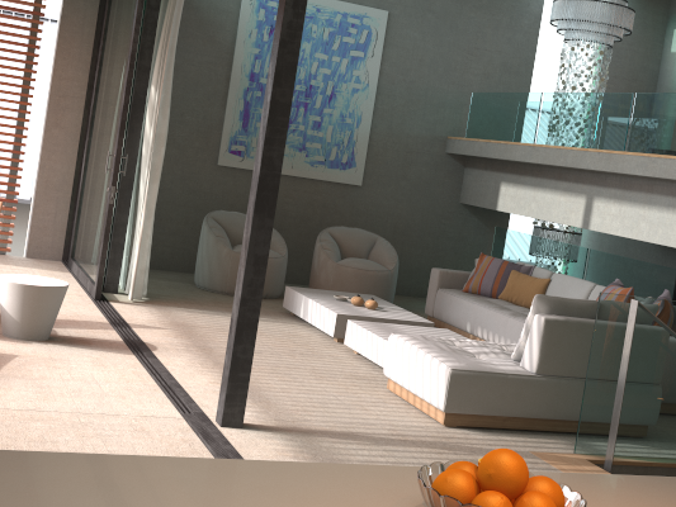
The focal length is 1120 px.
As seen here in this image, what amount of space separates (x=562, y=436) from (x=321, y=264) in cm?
495

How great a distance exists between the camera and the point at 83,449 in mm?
5425

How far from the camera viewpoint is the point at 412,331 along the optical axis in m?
8.94

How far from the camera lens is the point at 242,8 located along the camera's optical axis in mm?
12288

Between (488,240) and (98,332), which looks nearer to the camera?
(98,332)

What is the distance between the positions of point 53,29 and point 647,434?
15452 mm

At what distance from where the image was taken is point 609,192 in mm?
10563

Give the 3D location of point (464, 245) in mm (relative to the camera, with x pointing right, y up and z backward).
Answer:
(1549, 102, -13623)

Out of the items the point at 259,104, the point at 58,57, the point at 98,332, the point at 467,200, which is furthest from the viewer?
the point at 467,200

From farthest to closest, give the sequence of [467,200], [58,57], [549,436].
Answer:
[467,200] > [58,57] > [549,436]

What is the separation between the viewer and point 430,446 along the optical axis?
6351 millimetres

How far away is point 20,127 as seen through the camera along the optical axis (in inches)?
463

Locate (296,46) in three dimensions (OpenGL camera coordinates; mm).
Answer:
(-223, 1111, -5972)

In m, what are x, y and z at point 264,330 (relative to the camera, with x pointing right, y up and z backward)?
(-0.61, -0.64, -9.47)

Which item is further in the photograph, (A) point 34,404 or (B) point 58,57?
(B) point 58,57

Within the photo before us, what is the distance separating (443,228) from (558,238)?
150cm

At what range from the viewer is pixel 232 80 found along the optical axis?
12354 mm

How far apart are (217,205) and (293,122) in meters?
1.27

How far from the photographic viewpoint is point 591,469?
20.9ft

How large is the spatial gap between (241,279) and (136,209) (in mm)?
4434

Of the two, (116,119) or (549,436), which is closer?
(549,436)

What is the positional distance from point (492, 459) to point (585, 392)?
4806 millimetres

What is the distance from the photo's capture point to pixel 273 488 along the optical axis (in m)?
2.15
